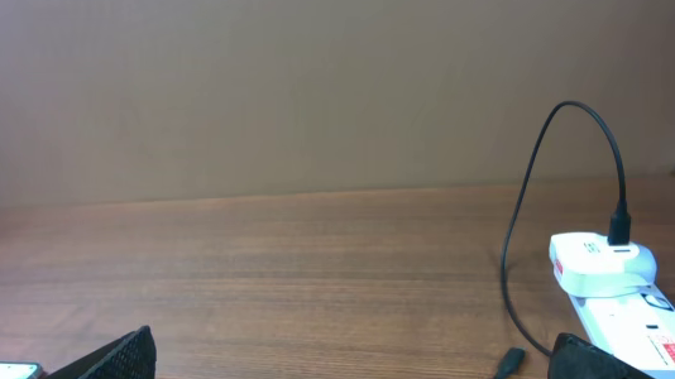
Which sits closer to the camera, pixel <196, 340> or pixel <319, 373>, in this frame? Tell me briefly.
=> Looks like pixel <319, 373>.
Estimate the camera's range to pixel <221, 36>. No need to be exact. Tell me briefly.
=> Its depth is about 59 cm.
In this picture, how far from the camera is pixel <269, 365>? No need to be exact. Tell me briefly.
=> Roughly 34 cm.
